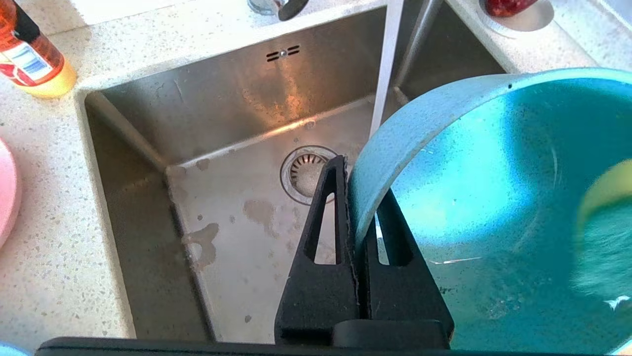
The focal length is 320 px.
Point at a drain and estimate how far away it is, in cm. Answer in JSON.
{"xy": [306, 159], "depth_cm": 57.6}
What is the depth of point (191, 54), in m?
0.39
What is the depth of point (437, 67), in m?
0.52
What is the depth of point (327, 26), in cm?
43.4
